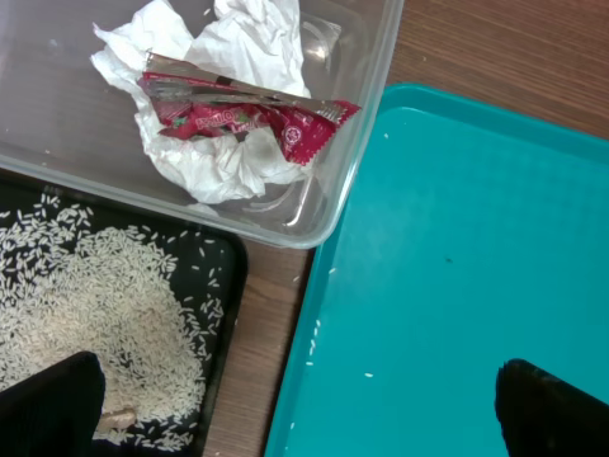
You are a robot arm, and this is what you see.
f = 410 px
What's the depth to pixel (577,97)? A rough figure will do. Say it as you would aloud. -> Thirty-five centimetres
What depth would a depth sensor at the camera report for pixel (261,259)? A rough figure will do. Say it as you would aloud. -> Thirty-two centimetres
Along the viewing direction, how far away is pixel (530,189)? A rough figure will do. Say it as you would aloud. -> Thirty-four centimetres
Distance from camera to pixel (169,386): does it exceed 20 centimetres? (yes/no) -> Yes
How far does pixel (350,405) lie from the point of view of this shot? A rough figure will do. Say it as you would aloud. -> Thirty-two centimetres
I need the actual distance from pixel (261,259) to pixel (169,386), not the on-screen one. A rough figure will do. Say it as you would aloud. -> Twelve centimetres
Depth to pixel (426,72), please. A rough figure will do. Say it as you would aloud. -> Thirty-three centimetres
